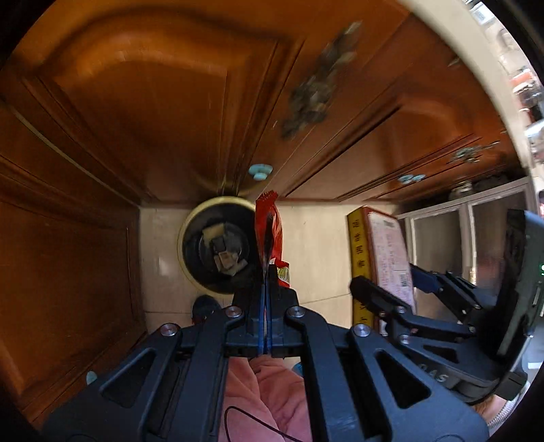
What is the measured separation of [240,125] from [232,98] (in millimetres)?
50

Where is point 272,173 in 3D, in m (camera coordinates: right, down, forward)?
(0.010, -0.079, 0.395)

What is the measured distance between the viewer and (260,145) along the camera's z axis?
27.0 cm

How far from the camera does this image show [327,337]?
62mm

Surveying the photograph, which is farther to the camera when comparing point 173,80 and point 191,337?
point 173,80

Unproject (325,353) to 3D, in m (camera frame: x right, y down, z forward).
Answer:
(0.019, 0.045, 0.055)

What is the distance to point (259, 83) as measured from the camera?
0.505 feet

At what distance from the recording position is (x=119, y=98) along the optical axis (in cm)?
13.5

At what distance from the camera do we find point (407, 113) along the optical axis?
0.190 m

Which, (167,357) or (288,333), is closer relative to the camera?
(167,357)

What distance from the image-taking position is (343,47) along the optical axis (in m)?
0.110

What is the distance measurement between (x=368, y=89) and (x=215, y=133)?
6.97 inches

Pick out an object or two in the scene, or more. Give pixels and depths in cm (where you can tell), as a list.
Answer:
- round trash bin (218, 247): 66.5 cm
- glass-fronted cabinet (476, 231)
- red snack wrapper (276, 235)

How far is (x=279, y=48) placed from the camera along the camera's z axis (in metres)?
0.116

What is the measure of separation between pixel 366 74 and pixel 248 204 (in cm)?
42.0

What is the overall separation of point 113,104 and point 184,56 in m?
0.092

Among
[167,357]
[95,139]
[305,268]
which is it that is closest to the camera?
[167,357]

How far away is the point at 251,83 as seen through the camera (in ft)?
0.503
